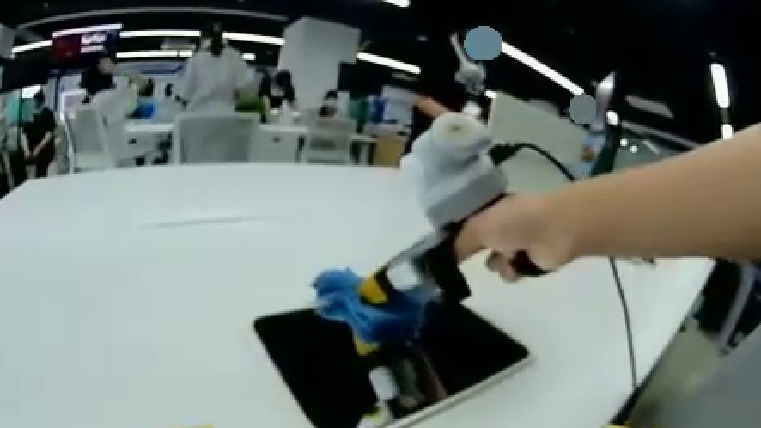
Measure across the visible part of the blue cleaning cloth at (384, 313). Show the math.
True size ≈ 11.1 cm
Opposite edges: (316, 293), (421, 324)
Apparent size = sqrt((421 - 316)^2 + (324 - 293)^2) = 109 px
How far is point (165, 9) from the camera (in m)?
3.543
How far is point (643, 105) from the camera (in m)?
3.747
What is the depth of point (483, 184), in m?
0.252
